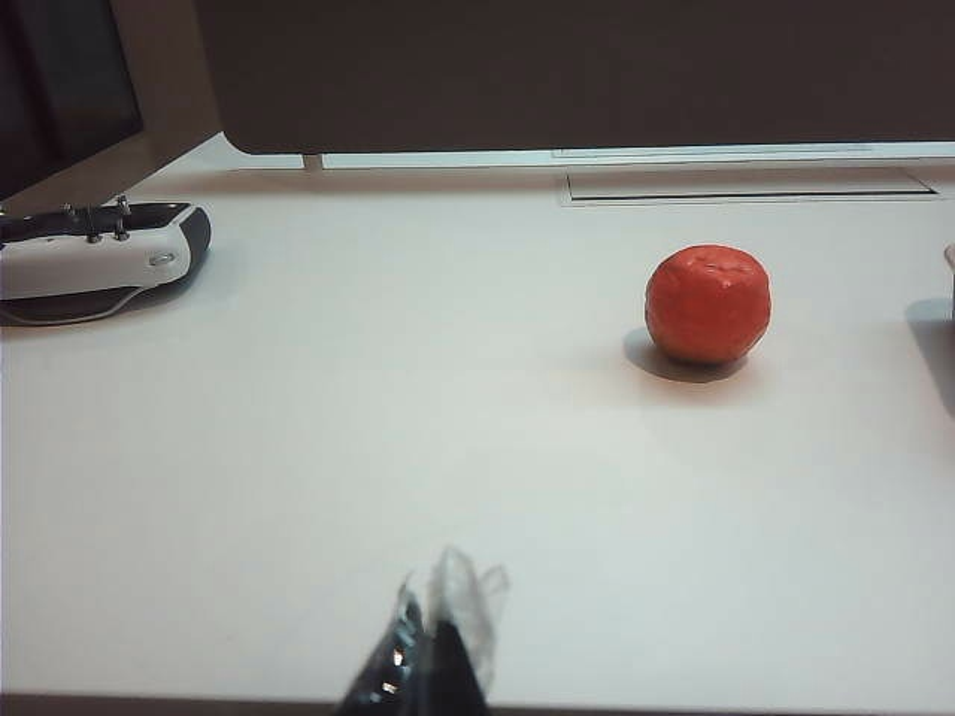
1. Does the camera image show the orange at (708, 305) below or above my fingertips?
above
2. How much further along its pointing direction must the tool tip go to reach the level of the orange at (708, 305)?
292 millimeters
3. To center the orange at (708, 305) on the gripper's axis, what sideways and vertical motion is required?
131 millimeters right, then 81 millimeters down
